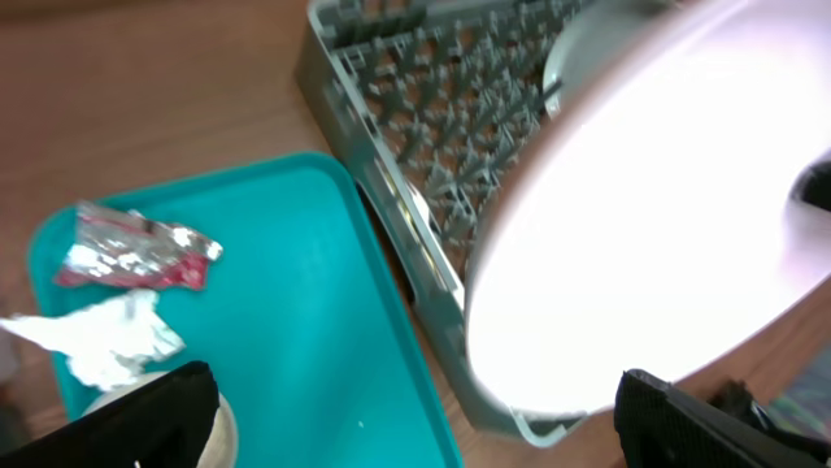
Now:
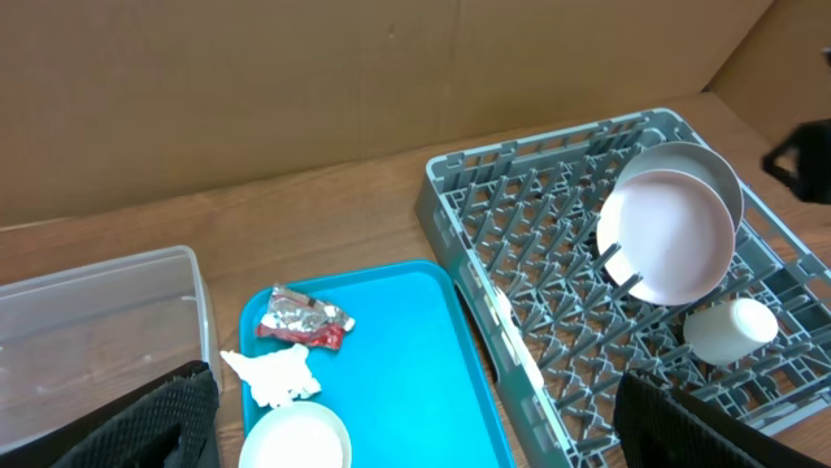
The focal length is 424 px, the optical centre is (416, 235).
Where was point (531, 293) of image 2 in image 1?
[451, 189]
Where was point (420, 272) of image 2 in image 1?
[310, 168]
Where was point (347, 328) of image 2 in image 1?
[212, 256]
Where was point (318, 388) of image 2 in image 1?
[180, 343]
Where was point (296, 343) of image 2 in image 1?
[133, 288]
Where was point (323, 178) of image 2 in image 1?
[145, 23]
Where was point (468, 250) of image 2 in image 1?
[374, 139]
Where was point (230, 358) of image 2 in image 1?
[20, 326]
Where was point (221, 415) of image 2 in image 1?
[26, 400]
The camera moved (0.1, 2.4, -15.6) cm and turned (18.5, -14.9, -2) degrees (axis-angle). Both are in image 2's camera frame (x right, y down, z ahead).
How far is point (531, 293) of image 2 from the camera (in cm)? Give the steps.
In image 1: (451, 189)
Lens distortion: small
Corrected for the turn = (451, 189) rotated by (-18.5, 14.9, 2) degrees = (569, 333)
Parallax in y = 333 - 293 = 40 px
Pixels from centre = 333 - 235 = 98 px
Depth = (focal length × move down - pixels from centre × move ahead) / parallax = (424 × 2.4 - 98 × (-15.6)) / 40 = (1017.6 - (-1528.8)) / 40 = 2546.4 / 40 = 63.7 cm
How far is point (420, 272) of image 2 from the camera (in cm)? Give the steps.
In image 1: (310, 168)
Lens distortion: small
Corrected for the turn = (310, 168) rotated by (-18.5, 14.9, 2) degrees = (423, 305)
Parallax in y = 305 - 272 = 33 px
Pixels from centre = 305 - 235 = 70 px
Depth = (focal length × move down - pixels from centre × move ahead) / parallax = (424 × 2.4 - 70 × (-15.6)) / 33 = (1017.6 - (-1092)) / 33 = 2109.6 / 33 = 63.9 cm
